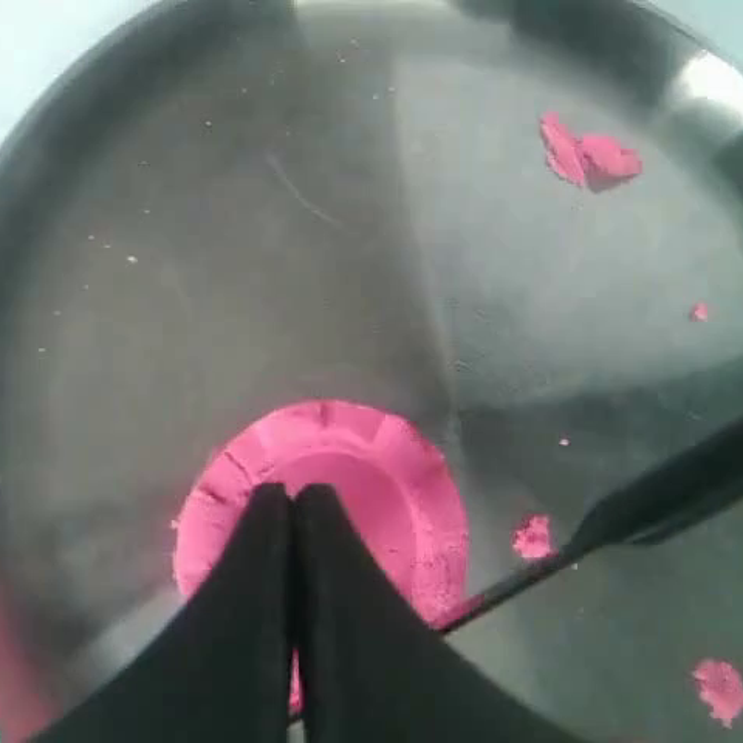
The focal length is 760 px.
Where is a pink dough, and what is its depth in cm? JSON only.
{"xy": [722, 689], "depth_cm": 18.4}
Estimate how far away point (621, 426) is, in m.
0.200
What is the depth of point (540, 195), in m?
0.216
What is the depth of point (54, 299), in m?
0.192
